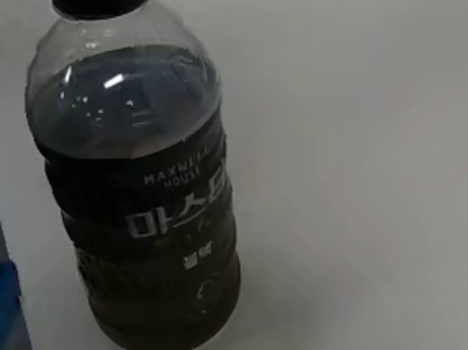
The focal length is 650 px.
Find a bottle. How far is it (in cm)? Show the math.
Pixel: (139, 169)
Endpoints: (44, 162), (220, 104)
Apparent size = √((220 - 44)² + (162 - 104)²) = 185 px
Physical size ≈ 6.4 cm
Depth = focal length × physical size / apparent size = 650 × 6.4 / 185 = 22.5 cm
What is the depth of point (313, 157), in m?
0.38
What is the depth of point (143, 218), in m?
0.22
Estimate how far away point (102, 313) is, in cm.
26.9
